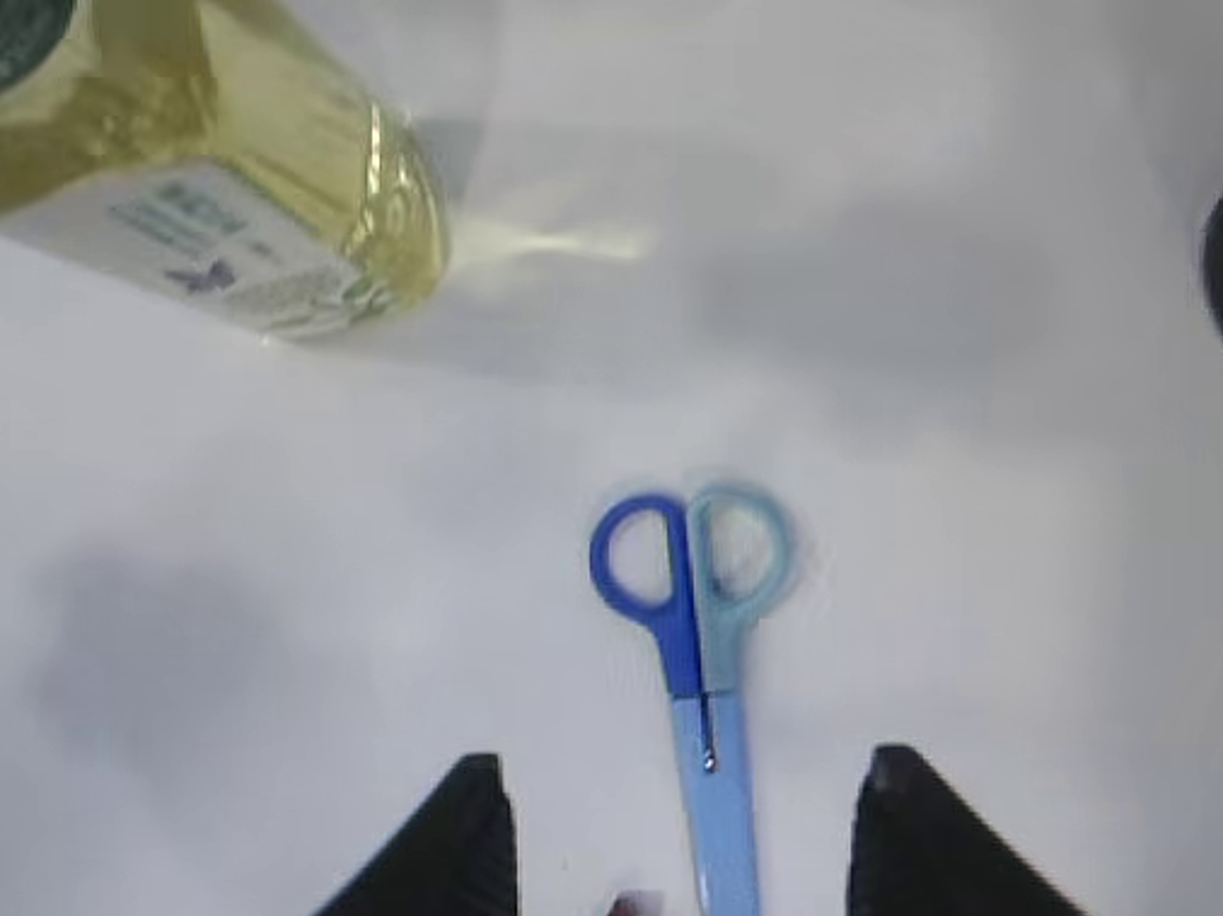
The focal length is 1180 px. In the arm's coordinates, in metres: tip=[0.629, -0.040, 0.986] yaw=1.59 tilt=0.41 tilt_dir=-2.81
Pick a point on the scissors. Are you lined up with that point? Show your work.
Scissors: pixel (704, 702)
Where the gripper would land: (754, 603)
Error right in the image ≈ -0.012 m
Error up in the image ≈ -0.026 m
Image right, in the arm's axes = (cos(yaw), sin(yaw)) = (cos(1.59), sin(1.59)) = (-0.019, 1.000)
Image up, in the arm's axes = (-sin(yaw), cos(yaw)) = (-1.000, -0.019)
Move = error right × image right + error up × image up = -0.012 × (-0.019, 1.000) + (-0.026) × (-1.000, -0.019) = (0.026, -0.012) m
New position = tip + move = (0.629, -0.040) + (0.026, -0.012) = (0.655, -0.052) m
Distance to move = √(0.026² + (-0.012)²) = 0.029 m
Lined up (within 0.02 m)? 0.029 ≥ 0.02, so no
